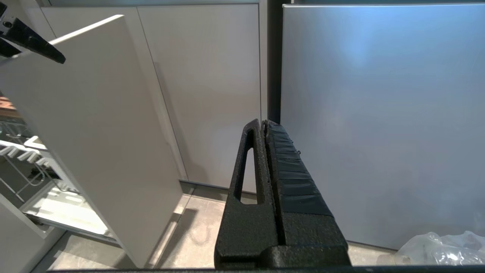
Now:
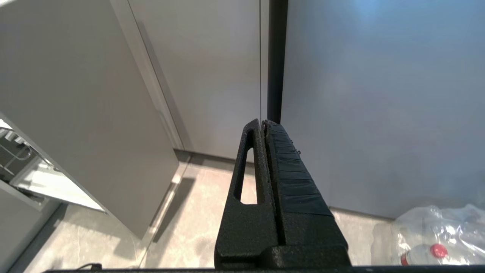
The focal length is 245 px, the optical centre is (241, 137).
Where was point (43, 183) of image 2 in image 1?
[50, 210]
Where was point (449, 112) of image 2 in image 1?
[430, 136]
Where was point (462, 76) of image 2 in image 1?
[435, 104]
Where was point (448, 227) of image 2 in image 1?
[448, 253]
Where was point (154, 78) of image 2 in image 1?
[164, 111]
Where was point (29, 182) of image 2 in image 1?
[37, 209]
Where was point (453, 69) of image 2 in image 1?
[427, 98]
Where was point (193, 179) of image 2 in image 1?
[196, 210]
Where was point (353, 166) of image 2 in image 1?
[350, 192]
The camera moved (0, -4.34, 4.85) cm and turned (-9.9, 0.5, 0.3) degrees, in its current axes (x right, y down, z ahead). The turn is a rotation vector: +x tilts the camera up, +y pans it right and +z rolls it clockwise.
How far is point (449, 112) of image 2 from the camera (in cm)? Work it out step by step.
Match in image 1: (430, 136)
Lens distortion: too large to triangulate
Depth by eye ≈ 46.0 cm
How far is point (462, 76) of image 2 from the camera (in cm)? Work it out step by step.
Match in image 1: (435, 104)
Lens distortion: too large to triangulate
Depth by eye ≈ 40.6 cm
